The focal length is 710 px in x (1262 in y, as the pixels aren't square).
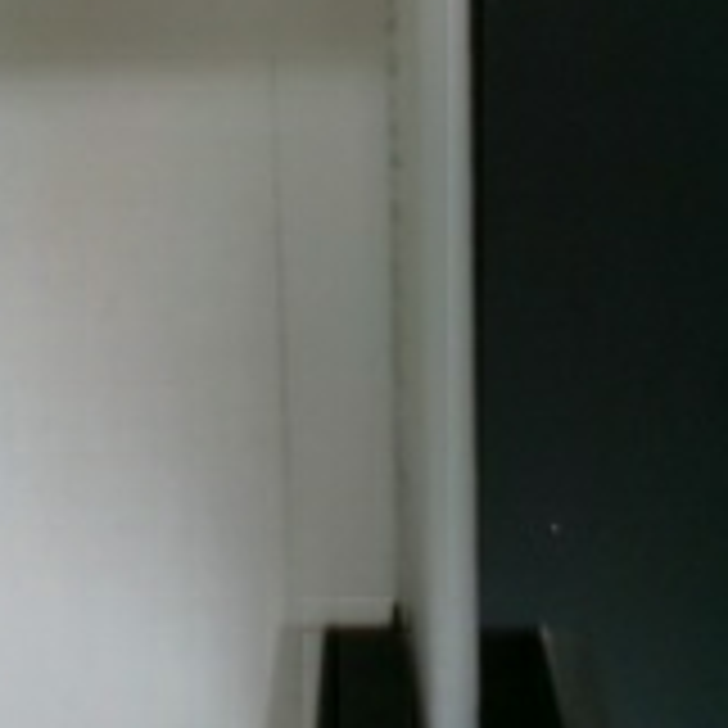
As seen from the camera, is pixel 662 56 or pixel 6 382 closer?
pixel 6 382

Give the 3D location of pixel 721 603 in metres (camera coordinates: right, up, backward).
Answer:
(0.099, -0.037, -0.198)

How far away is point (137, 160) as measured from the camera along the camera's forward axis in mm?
139

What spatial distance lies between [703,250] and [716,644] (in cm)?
6.2

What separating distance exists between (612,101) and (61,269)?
0.436 ft

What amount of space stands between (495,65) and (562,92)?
18 millimetres

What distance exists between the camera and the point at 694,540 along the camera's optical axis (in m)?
0.20

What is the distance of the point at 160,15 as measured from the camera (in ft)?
0.45

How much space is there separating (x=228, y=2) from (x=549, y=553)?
0.381ft

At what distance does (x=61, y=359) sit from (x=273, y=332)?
0.04 meters

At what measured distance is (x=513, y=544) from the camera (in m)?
0.19

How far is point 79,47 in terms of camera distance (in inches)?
5.37

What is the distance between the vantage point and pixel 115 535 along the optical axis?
0.15 m

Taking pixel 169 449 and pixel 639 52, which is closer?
pixel 169 449

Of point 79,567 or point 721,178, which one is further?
point 721,178

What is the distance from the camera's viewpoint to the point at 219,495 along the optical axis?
14.6cm

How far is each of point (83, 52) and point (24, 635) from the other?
0.07 m

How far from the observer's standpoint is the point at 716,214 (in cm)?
18.7

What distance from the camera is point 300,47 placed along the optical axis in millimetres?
139

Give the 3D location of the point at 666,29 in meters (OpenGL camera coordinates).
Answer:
(0.079, 0.049, -0.182)

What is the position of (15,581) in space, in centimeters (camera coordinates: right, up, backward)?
(-6.9, -2.4, -14.6)
